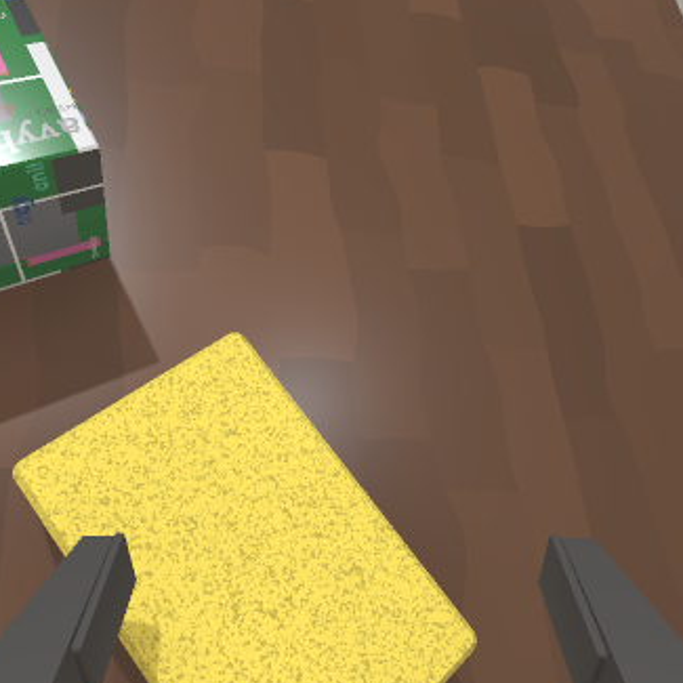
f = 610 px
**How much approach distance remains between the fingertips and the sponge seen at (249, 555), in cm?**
Approximately 1.8cm.

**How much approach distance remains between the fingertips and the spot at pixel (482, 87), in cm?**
Approximately 24.4cm.

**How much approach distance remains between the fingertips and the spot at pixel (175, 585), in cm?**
Approximately 0.9cm.

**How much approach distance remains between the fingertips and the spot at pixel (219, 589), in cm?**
Approximately 1.0cm.

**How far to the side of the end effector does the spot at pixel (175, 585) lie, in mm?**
40mm left.

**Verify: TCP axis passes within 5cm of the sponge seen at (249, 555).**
Yes.

